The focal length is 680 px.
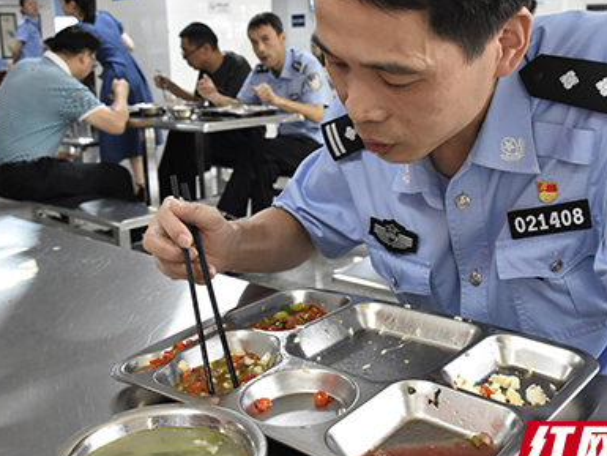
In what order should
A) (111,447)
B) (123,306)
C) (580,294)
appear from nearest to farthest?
(111,447) → (580,294) → (123,306)

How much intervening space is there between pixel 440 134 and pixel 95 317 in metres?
0.72

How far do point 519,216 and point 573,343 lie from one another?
0.81ft

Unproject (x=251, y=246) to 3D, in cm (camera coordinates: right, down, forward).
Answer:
(-10, 4, 132)

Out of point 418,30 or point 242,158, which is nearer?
point 418,30

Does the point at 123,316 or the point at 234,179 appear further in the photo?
the point at 234,179

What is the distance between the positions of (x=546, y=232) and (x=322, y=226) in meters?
0.48

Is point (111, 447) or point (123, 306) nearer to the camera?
point (111, 447)

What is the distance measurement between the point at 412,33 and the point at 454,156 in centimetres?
41

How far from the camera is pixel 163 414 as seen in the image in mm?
789

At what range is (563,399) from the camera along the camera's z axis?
803mm

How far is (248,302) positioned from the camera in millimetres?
1280

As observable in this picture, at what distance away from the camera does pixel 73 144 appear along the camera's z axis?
5.58m

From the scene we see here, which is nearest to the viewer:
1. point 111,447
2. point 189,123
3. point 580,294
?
point 111,447

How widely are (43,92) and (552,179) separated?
3330 millimetres

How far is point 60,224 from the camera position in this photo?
3.88 m

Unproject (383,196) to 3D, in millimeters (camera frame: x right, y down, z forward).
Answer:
(151, -59, 1267)

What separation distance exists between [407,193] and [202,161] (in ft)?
12.2

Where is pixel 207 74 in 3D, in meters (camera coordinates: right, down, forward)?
(-0.76, -1.22, 5.46)

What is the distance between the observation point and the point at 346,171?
133 cm

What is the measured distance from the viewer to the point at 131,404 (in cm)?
93

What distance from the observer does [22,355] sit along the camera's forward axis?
1.13 m

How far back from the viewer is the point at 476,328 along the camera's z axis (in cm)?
101
